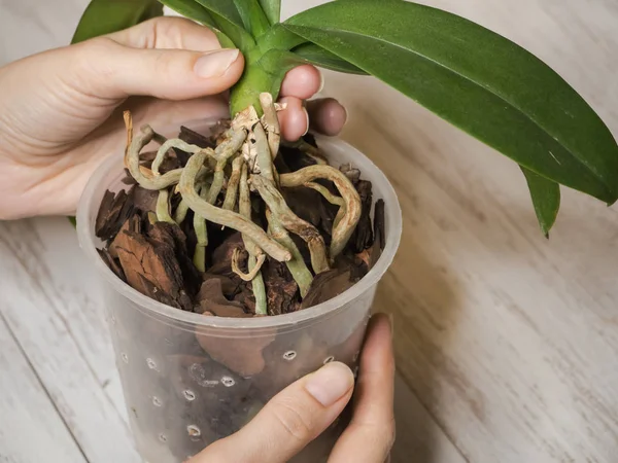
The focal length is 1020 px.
Q1. How much distance separates the camera from the pot rim at (246, 323)?
A1. 372 millimeters.

Q2. How broad is the pine bark piece at (150, 266)?
A2. 21 millimeters.

Q3. What's the physical length of the pot rim at (246, 323)?
A3. 118 millimeters.

Q4. How far is the pine bark piece at (150, 266) from where the picture was taken?
A4. 386 millimeters.

